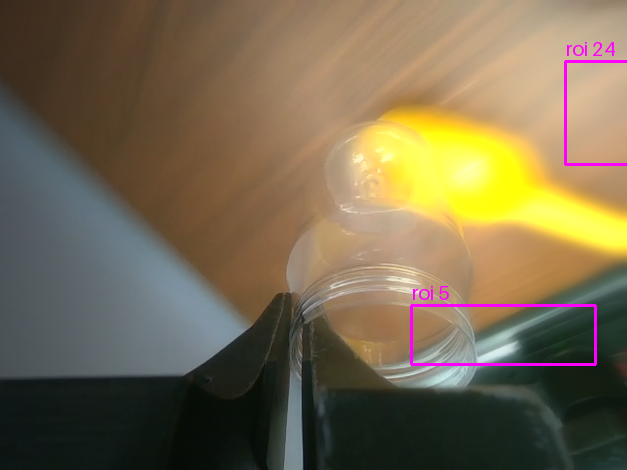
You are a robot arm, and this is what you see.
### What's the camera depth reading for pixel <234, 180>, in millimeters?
346 mm.

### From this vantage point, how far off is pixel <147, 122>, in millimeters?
336 mm.

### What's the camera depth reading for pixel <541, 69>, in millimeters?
259 mm.

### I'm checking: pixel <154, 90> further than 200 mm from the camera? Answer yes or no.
Yes.

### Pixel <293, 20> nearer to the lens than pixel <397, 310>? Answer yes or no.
No.

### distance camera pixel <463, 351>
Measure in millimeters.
133 mm.

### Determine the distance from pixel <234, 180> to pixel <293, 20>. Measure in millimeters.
140 mm.

